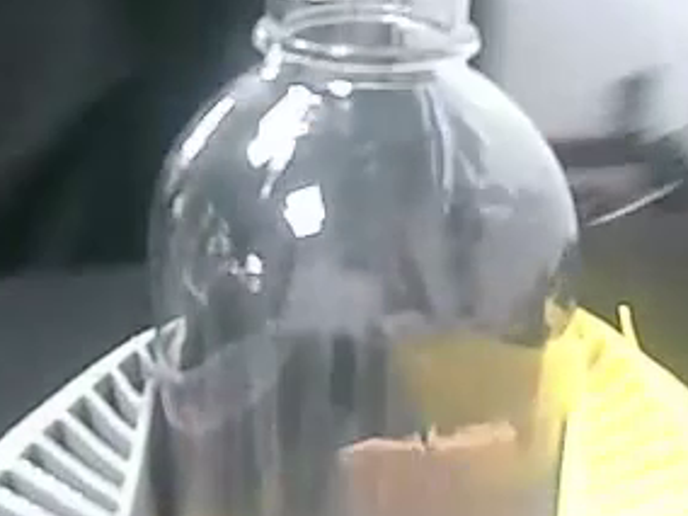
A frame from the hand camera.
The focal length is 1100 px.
Question: Please verify whether the lens is less than 7 in from the spot at <543, 449>. (Y/N)
Answer: Y

Question: Checking: how far is the spot at <369, 37> from my camera right now? Report lengths in inches. A rough figure will do.
Answer: 4 in

Question: 9.6 in — is the spot at <572, 420> closer than that to the camera? (Y/N)
Answer: Y

Question: Estimate the camera's range to the spot at <320, 170>. Report lengths in inches. A rough figure will do.
Answer: 4 in

